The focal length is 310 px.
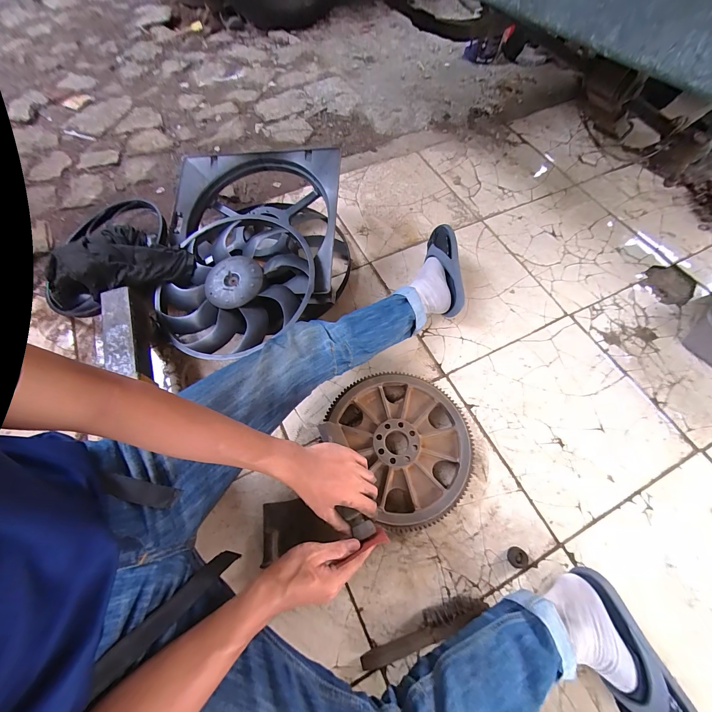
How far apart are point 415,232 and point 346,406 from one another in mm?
623

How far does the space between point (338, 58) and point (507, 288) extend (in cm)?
123.6

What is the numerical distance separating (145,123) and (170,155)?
23.9 centimetres

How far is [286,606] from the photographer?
1.191 ft

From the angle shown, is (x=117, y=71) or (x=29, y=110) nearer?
(x=29, y=110)

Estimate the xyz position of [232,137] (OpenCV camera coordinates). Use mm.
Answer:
(-445, -784, 1106)

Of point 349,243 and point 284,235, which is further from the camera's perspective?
point 349,243

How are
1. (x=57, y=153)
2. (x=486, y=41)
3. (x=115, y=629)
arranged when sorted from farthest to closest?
(x=486, y=41), (x=57, y=153), (x=115, y=629)

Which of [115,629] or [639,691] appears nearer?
[115,629]

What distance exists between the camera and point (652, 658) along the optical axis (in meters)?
0.463

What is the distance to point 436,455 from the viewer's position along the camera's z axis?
0.642 meters

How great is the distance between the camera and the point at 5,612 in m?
0.234

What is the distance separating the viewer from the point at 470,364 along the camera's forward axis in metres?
0.776

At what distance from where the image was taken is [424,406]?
68.4 cm

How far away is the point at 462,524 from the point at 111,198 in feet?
4.425

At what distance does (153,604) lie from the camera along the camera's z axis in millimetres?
346

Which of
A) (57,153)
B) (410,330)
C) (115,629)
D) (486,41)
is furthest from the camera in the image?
(486,41)

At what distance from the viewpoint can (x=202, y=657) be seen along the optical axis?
0.309 meters

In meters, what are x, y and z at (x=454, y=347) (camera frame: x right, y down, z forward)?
(0.255, -0.023, 0.799)

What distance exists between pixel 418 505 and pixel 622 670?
0.353 m

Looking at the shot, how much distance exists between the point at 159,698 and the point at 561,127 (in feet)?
5.786

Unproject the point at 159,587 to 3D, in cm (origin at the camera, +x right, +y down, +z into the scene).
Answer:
(-22.6, 26.6, 35.5)

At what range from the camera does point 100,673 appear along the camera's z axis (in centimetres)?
28.8
